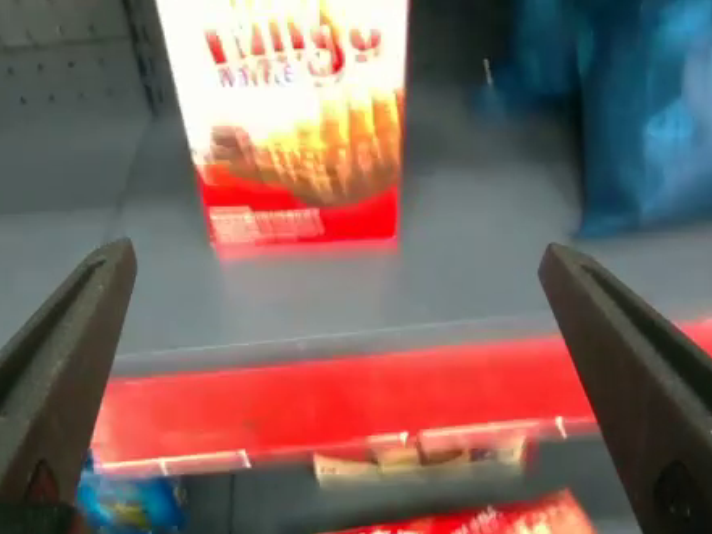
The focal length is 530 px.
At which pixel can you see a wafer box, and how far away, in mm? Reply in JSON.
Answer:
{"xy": [283, 113], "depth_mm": 231}

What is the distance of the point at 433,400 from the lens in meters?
0.24

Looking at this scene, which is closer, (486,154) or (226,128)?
(226,128)

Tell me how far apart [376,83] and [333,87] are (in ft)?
0.06

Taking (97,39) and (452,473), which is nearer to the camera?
(97,39)

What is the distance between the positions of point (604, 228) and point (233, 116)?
17.9cm

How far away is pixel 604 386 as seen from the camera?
0.10 metres

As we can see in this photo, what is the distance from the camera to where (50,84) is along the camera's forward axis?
40.8 centimetres

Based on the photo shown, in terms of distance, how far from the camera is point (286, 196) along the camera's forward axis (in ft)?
0.85

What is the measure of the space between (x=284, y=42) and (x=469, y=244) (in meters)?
0.13

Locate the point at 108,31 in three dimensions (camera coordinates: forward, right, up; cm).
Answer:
(39.2, -19.2, 18.3)

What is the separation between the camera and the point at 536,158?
0.33 meters

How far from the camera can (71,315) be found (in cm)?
9.0

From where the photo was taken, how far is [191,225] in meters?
0.30

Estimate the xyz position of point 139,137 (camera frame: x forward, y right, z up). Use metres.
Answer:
(0.392, -0.167, 0.100)

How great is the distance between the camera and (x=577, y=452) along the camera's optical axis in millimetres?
557

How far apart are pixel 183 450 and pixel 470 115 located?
0.29 meters

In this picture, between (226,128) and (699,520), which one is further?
(226,128)
